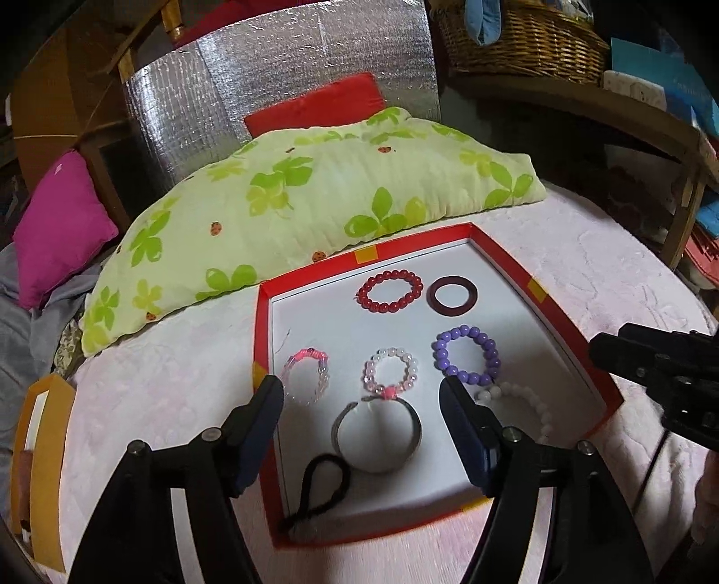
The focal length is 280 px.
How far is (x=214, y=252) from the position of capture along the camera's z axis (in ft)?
1.076

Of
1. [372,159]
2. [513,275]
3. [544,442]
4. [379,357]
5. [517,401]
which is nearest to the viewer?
[544,442]

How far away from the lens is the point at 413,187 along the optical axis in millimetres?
352

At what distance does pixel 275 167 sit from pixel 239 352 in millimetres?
279

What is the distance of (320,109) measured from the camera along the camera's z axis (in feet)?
2.218

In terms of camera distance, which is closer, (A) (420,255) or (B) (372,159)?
(A) (420,255)

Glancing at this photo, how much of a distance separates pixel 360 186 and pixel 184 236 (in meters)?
0.254

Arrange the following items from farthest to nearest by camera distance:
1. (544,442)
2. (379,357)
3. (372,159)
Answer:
(372,159), (379,357), (544,442)

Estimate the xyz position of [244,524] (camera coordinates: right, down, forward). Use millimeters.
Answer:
(-89, 175, 140)

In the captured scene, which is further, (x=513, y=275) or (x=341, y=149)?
(x=341, y=149)

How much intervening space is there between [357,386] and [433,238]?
199mm

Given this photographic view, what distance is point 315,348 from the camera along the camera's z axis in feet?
0.824

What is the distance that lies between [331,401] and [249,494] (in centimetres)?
10.7

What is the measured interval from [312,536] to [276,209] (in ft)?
1.154

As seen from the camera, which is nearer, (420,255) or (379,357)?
(379,357)

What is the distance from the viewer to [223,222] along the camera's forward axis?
13.06 inches

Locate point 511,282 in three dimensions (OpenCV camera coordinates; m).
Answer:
(0.163, -0.012, 0.263)

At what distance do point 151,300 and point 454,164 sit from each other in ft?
1.594

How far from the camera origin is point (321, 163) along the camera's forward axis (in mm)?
357

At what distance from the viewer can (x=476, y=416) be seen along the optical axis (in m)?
0.083

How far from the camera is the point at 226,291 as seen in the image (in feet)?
1.193

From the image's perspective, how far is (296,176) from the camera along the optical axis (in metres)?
0.353

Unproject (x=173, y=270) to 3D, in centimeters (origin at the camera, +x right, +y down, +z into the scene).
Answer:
(-25.9, -3.4, 32.3)
